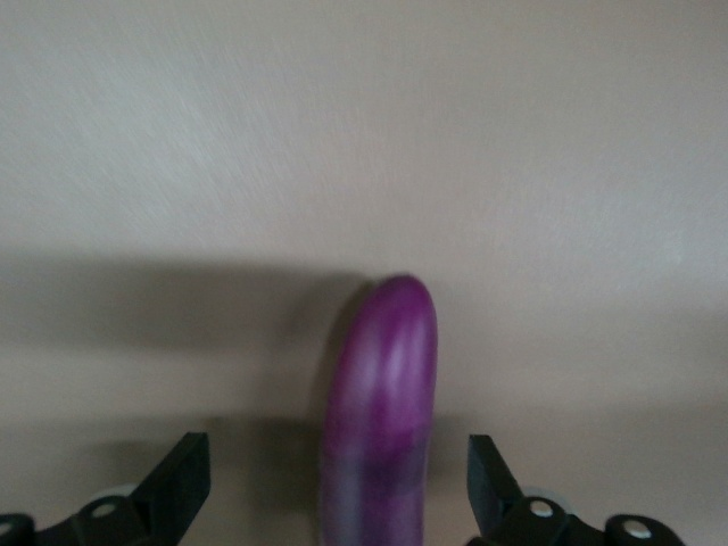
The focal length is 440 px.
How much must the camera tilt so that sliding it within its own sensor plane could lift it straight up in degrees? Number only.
70

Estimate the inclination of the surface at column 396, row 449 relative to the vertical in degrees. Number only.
84

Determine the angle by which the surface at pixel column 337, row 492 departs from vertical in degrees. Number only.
33

